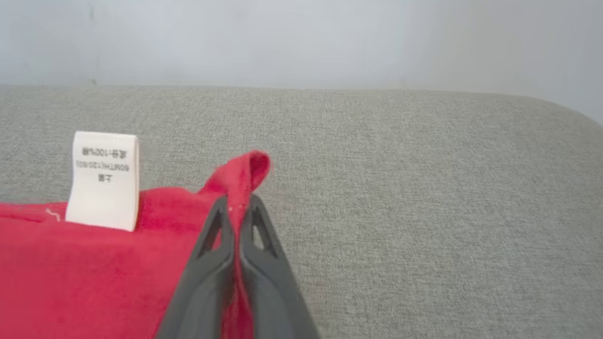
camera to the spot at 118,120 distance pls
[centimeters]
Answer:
24.6 cm
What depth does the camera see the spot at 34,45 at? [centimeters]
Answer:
39.7 cm
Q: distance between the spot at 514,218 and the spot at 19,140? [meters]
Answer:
0.318 m
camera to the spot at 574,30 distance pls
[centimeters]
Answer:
43.5 cm
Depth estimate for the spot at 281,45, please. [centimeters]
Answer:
42.3 cm
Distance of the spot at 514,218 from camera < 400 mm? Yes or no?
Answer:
yes
